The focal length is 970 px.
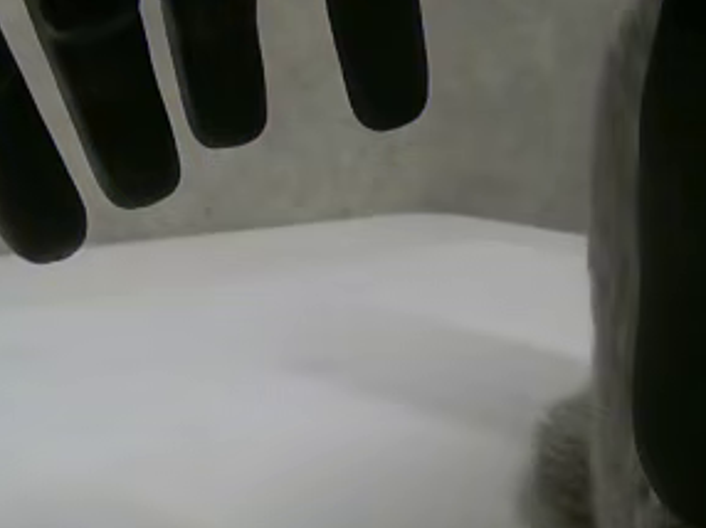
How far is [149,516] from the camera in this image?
0.28m

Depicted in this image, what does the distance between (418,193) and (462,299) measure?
1.202 feet

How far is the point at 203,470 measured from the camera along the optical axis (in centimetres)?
31.8

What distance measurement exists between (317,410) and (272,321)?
5.73 inches

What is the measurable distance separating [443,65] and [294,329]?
48.9cm

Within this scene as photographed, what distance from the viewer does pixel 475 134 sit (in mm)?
979

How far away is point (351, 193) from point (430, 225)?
7.8 centimetres

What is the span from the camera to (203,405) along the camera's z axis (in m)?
0.38

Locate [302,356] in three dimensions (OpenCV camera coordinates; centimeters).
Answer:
(-2.4, 4.4, 45.4)

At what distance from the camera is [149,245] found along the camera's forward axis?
2.344ft

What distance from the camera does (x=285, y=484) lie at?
1.006 ft

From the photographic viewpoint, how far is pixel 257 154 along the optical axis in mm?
796

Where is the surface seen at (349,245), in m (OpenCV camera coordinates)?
(-0.002, -0.013, 0.743)

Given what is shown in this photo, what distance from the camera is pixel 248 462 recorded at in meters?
0.33

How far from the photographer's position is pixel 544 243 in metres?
0.78

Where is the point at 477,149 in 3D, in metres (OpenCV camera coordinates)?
(0.125, -0.113, 0.982)
